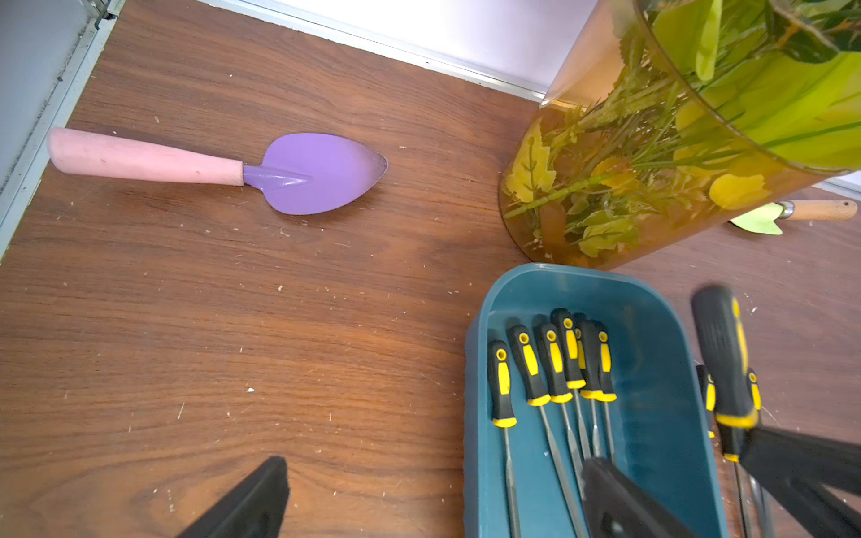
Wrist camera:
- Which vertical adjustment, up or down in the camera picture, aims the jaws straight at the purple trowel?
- Up
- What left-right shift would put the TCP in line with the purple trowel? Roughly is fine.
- 97 millimeters to the left
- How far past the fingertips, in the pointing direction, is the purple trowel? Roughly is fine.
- About 214 millimeters
